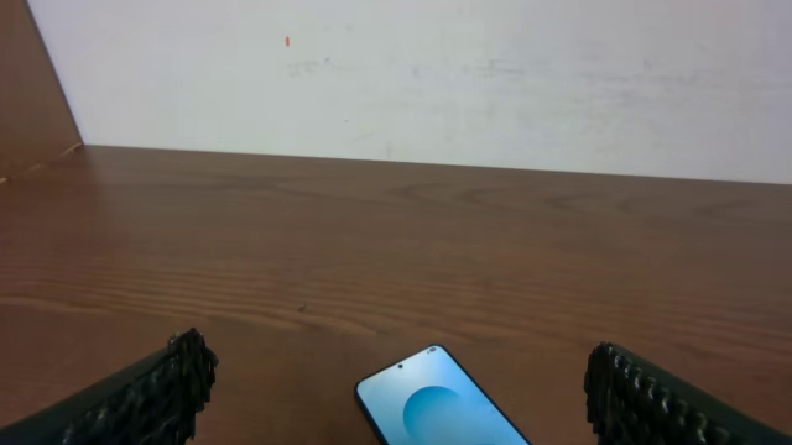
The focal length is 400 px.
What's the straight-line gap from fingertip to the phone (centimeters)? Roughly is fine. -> 19 cm
